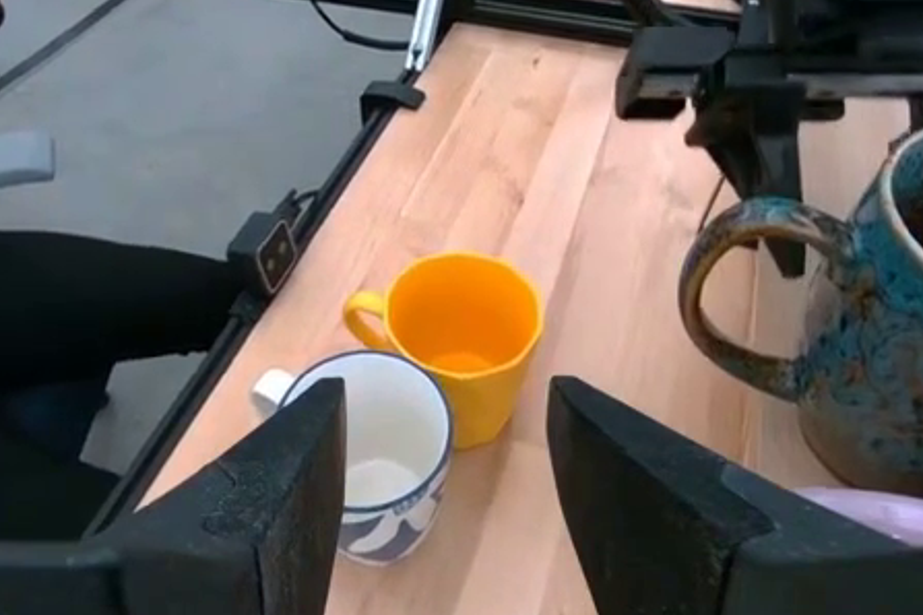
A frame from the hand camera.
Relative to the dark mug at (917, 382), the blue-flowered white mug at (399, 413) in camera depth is farther.
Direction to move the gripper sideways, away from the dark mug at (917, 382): left.
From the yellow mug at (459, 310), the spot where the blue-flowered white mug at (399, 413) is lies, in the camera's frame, 38 mm to the left, 47 mm down and 92 mm back.
